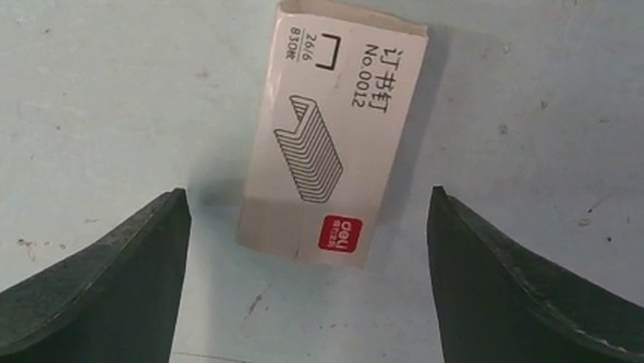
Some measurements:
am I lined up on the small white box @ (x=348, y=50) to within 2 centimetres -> No
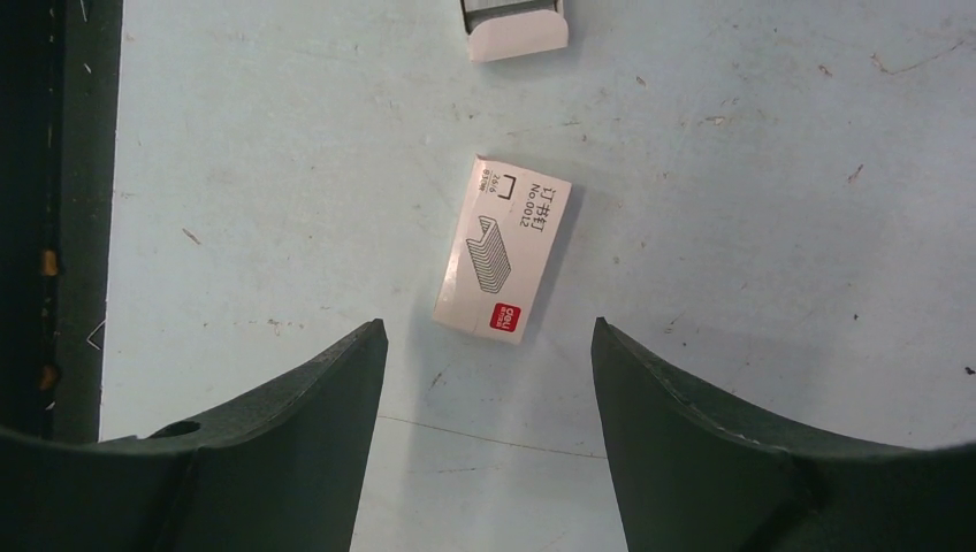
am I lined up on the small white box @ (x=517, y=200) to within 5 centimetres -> Yes
